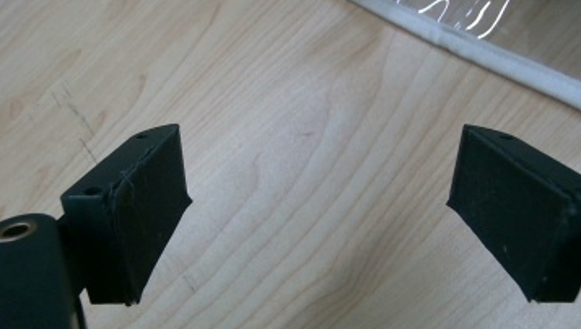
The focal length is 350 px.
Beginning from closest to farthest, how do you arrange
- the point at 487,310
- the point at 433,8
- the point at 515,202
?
the point at 515,202
the point at 487,310
the point at 433,8

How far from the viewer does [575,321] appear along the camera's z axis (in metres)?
0.130

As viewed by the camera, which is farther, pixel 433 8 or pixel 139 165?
pixel 433 8

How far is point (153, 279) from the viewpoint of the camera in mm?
175

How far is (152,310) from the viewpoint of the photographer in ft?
0.561

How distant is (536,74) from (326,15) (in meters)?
0.110

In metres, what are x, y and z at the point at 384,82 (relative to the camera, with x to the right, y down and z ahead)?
(0.048, -0.042, 0.177)

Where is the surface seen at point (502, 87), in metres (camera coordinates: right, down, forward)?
(0.099, -0.036, 0.161)

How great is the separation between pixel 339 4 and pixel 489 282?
159mm

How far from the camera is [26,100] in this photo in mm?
236

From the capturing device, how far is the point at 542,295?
0.237 feet

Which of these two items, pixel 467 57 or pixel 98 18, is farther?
pixel 98 18

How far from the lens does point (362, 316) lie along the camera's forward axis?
0.148 m

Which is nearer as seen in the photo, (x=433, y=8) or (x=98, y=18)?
(x=433, y=8)

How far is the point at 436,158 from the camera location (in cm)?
15.9

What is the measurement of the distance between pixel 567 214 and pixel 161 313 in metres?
0.166

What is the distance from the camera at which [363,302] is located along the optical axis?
0.490ft

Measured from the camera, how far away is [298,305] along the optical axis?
0.155m

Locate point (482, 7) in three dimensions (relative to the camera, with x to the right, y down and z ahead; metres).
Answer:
(0.098, -0.080, 0.174)

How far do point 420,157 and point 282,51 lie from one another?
9.6 cm

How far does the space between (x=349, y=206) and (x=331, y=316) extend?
48 mm

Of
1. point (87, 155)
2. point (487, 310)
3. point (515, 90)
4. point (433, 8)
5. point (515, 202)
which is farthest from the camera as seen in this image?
point (87, 155)

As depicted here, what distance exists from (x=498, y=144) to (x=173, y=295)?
153 mm
